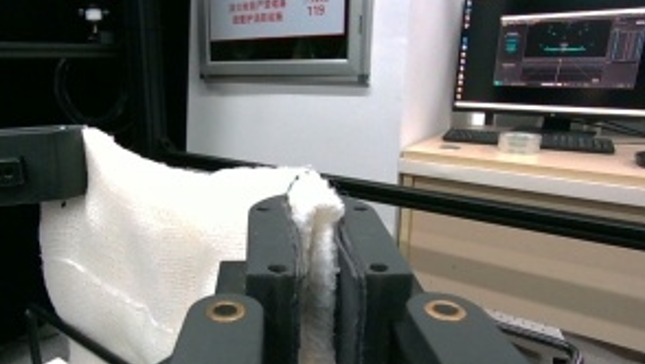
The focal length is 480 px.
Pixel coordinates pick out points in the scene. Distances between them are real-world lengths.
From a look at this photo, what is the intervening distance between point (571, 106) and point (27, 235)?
1.72 m

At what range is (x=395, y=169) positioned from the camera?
1355mm

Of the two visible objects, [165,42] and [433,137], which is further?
[433,137]

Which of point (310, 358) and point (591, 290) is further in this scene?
point (591, 290)

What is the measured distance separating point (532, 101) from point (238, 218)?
1.59m

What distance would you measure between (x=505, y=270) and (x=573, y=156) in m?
0.34

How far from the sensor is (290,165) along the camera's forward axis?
60.22 inches

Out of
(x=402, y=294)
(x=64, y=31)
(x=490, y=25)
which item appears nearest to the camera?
(x=402, y=294)

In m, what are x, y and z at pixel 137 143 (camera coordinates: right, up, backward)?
(-0.576, 0.120, -1.432)

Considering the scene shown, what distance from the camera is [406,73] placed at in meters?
1.31

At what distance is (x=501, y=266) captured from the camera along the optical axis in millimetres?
1307

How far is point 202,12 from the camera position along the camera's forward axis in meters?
1.58

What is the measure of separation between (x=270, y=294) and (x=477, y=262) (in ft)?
4.43

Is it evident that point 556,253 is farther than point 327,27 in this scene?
No

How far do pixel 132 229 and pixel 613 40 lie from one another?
157.0 cm

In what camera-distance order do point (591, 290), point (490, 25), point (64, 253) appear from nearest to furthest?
point (64, 253)
point (591, 290)
point (490, 25)

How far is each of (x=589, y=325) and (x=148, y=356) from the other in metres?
1.31

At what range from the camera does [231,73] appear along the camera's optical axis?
5.149 feet

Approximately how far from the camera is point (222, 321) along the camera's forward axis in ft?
0.21

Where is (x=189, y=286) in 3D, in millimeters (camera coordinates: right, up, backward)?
(-40, -31, -139)

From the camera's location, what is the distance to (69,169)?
0.15 metres

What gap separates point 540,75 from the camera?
4.988ft

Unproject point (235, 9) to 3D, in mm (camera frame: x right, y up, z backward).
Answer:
(-278, 547, -1515)
